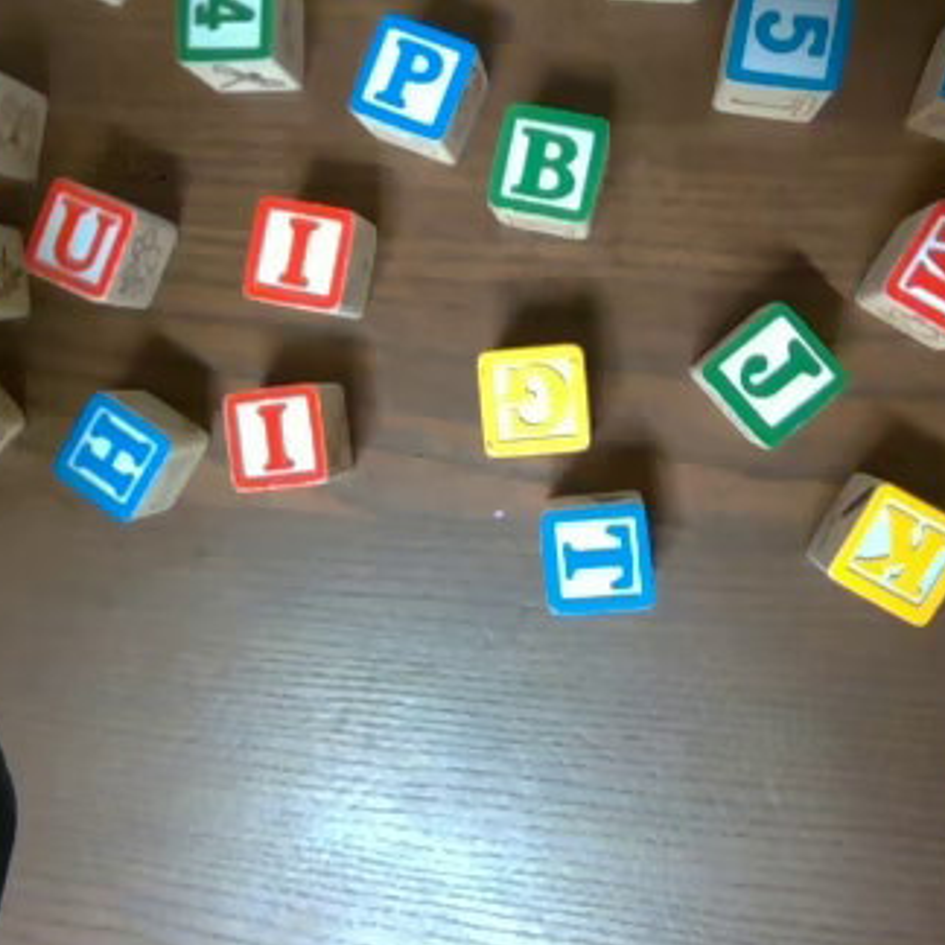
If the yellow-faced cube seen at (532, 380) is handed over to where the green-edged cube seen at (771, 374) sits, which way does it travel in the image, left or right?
Right
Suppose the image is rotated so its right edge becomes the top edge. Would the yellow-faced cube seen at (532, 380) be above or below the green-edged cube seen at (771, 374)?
Below
